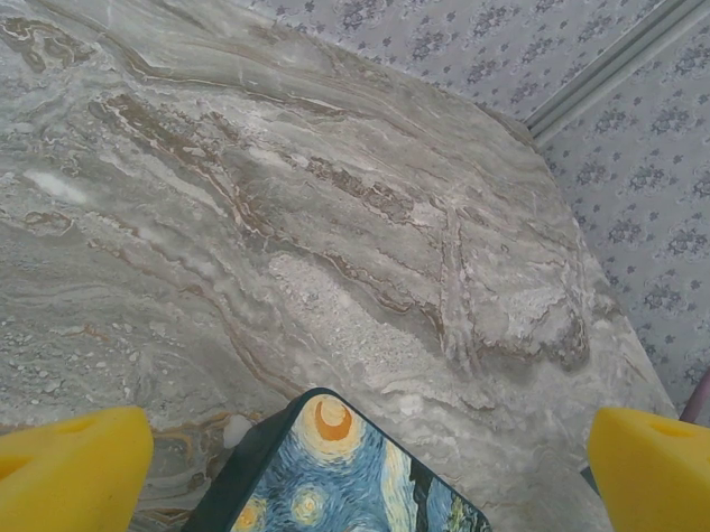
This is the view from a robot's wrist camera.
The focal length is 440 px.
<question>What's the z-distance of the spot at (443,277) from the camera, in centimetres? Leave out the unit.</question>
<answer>42.4</answer>
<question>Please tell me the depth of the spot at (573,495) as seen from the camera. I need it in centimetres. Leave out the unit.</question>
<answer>38.0</answer>
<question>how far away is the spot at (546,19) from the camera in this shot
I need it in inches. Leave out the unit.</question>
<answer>23.9</answer>
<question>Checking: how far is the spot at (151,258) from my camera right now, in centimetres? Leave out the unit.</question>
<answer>27.2</answer>
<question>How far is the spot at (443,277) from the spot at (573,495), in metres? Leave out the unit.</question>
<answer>0.224</answer>
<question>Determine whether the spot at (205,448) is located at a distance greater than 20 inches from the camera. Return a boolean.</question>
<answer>False</answer>
